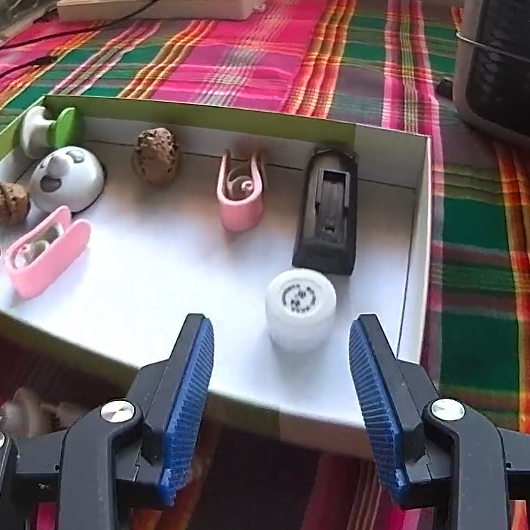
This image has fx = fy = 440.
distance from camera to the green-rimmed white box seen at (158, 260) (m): 0.200
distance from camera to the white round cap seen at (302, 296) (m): 0.163
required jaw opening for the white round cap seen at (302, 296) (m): 0.025
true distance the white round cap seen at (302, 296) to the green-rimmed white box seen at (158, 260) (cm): 7.5
